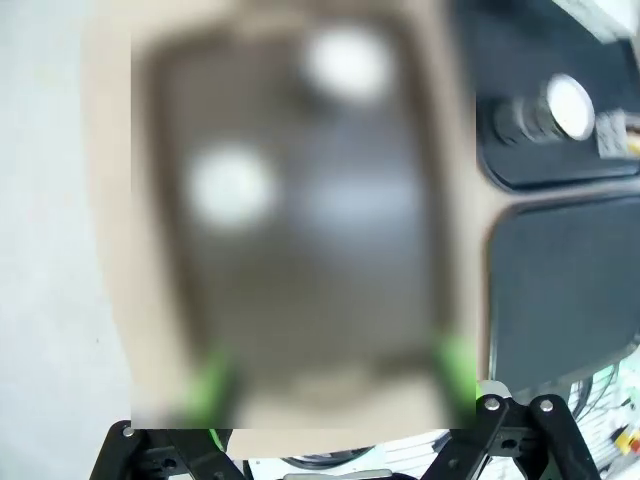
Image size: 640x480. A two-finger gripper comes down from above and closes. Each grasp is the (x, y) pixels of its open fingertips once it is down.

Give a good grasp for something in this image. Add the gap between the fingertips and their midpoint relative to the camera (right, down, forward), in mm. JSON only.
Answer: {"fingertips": [[541, 73], [564, 152]], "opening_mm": 77, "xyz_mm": [217, -122, 272]}

